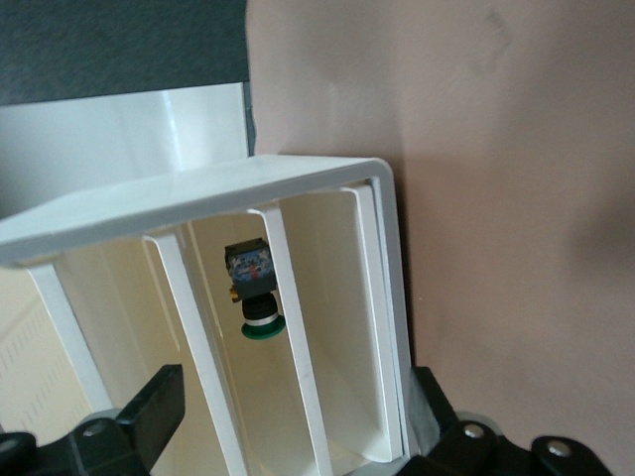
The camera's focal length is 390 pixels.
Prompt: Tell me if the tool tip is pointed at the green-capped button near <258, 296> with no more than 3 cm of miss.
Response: no

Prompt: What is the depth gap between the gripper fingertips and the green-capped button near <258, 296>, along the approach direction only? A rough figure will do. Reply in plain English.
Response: The forward offset of the green-capped button near <258, 296> from the gripper's fingertips along the gripper's pointing direction is 0.15 m.

